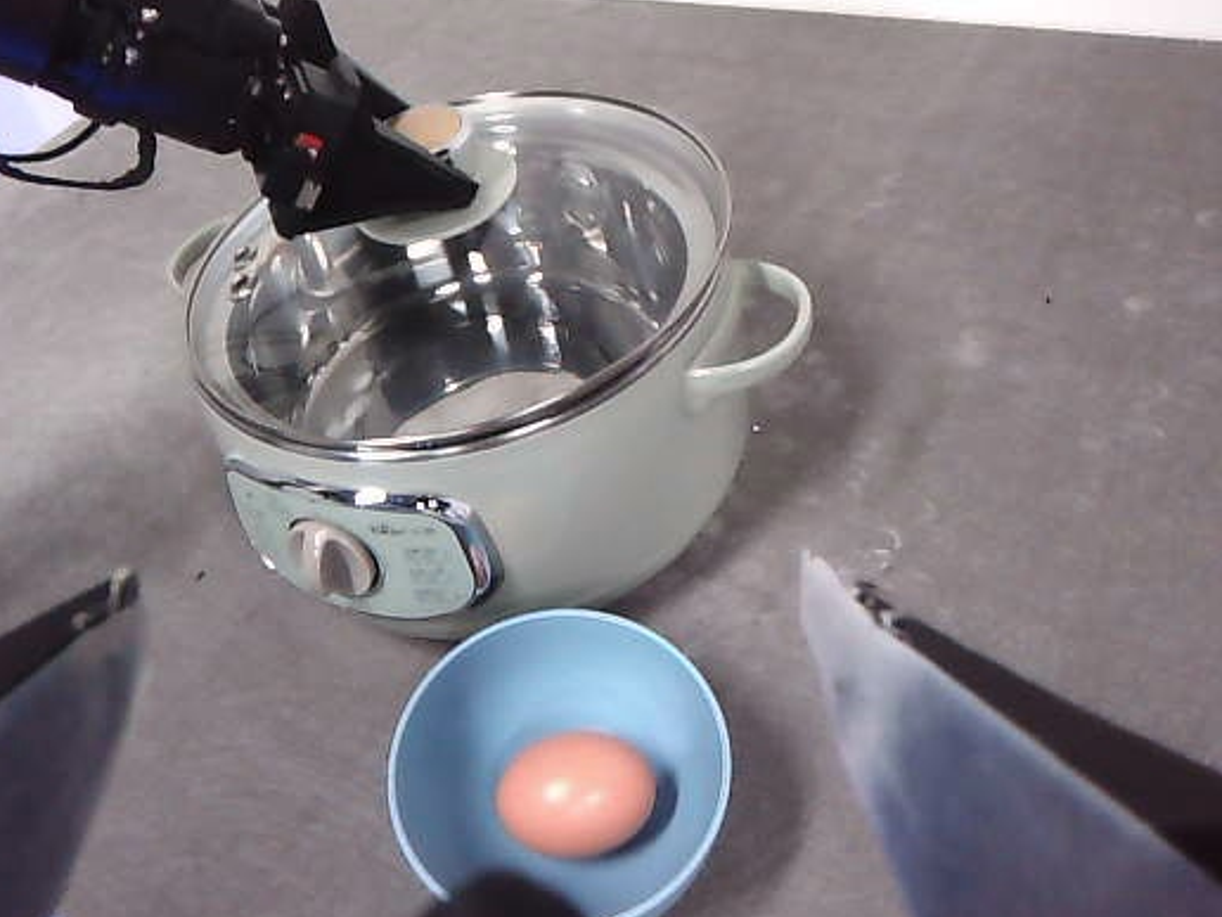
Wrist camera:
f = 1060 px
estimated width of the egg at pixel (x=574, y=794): 5.8cm
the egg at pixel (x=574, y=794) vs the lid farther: The lid
